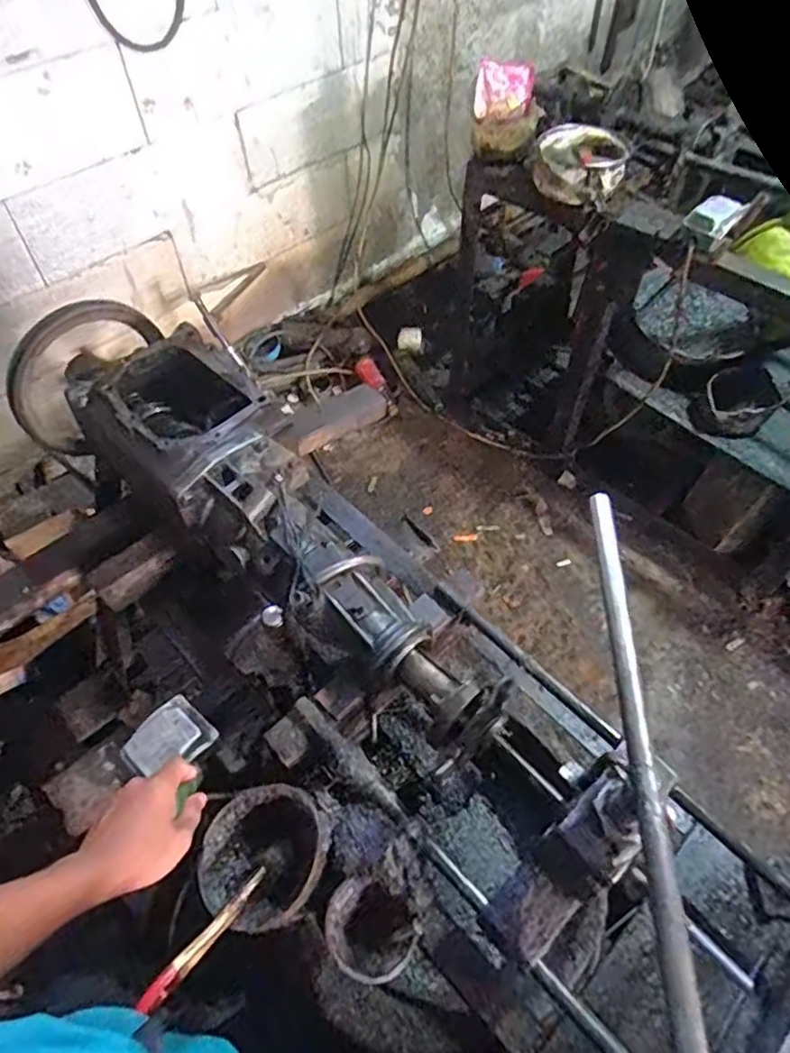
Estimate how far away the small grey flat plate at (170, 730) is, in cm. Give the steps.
Opposite edges: (133, 772), (200, 713)
True span ≈ 9.8 cm
Apparent span = √((200 - 133)² + (772 - 713)²) = 89 px
Focal length ≈ 650 px
Depth = focal length · true span / apparent span = 650 · 9.8 / 89 = 71.6 cm
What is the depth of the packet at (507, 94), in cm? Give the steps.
Opposite edges: (489, 58), (489, 121)
True span ≈ 13.3 cm
Apparent span = 121 - 58 = 63 px
Depth = focal length · true span / apparent span = 650 · 13.3 / 63 = 137.2 cm
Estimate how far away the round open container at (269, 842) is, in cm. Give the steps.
Opposite edges: (263, 785), (263, 934)
True span ≈ 14.3 cm
Apparent span = 934 - 785 = 149 px
Depth = focal length · true span / apparent span = 650 · 14.3 / 149 = 62.4 cm
